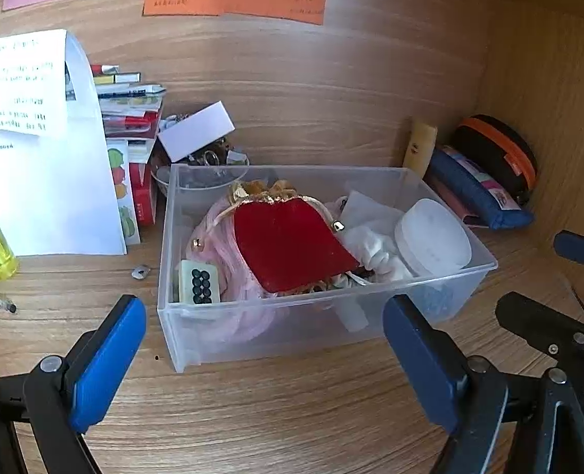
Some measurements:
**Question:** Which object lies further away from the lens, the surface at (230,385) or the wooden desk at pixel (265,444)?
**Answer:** The surface at (230,385)

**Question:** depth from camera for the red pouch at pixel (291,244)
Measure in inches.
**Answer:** About 7.7 inches

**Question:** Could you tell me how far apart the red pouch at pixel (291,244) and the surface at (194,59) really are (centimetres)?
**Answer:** About 25.1 centimetres

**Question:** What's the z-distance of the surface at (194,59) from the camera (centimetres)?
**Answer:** About 30.0 centimetres

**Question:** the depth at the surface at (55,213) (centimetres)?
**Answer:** About 22.7 centimetres

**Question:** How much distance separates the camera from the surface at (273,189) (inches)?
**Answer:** About 9.2 inches

